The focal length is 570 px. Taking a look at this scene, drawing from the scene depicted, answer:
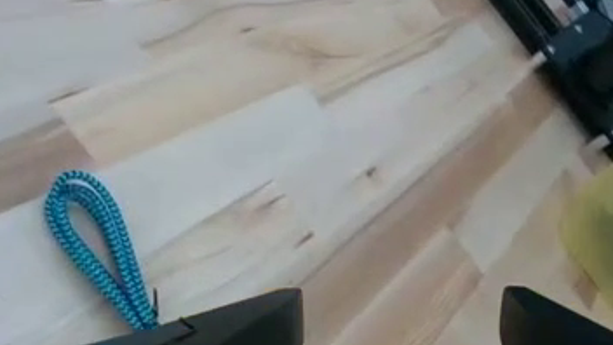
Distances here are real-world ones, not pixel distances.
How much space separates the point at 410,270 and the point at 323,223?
0.215 ft

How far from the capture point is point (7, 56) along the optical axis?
27.3 centimetres

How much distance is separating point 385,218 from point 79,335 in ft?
0.632

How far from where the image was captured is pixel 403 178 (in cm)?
38.2

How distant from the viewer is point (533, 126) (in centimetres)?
52.1

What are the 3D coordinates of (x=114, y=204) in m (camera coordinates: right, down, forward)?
(-0.082, 0.014, 0.250)

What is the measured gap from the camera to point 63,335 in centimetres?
22.3

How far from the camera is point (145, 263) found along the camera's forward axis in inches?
10.08

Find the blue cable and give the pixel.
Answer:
(101, 246)

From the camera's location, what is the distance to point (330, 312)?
296 mm

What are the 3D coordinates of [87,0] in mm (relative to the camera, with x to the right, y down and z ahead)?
(-115, -90, 314)

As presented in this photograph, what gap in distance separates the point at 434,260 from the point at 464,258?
3.0cm

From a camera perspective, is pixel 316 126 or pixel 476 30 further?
pixel 476 30

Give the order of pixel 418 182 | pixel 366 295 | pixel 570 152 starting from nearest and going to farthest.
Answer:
pixel 366 295
pixel 418 182
pixel 570 152

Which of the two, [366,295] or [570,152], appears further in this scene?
[570,152]

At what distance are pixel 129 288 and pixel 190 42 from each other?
0.160m

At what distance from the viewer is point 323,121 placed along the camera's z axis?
36.7 cm

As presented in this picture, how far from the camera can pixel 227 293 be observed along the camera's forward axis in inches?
10.61
